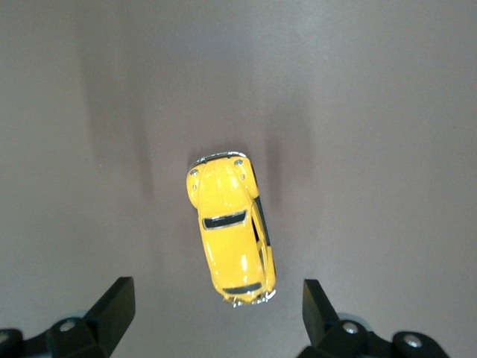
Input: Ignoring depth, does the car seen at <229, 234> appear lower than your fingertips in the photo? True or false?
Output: False.
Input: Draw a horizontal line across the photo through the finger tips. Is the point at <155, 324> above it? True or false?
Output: False.
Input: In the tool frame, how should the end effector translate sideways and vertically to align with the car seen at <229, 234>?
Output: 0.004m right, then 0.023m up.
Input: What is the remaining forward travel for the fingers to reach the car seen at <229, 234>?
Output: Approximately 0.022m.
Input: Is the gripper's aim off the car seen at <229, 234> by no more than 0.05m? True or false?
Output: true
